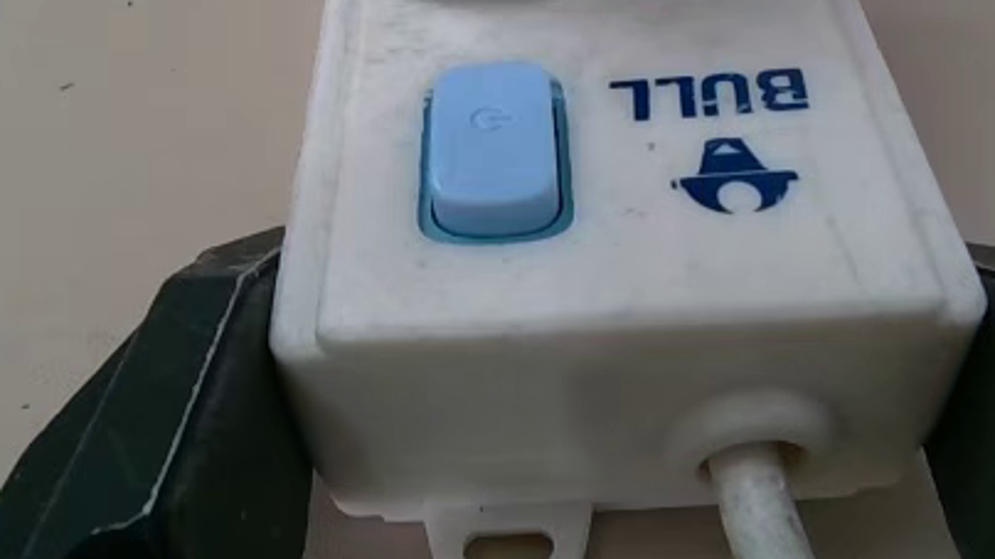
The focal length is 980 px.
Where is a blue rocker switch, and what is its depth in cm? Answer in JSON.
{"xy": [496, 185], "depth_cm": 7.6}
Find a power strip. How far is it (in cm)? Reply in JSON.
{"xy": [715, 264], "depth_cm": 7.4}
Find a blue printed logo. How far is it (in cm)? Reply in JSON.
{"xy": [730, 161], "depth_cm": 8.2}
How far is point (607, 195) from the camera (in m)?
0.080
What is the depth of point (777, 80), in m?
0.088
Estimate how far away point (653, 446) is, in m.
0.081
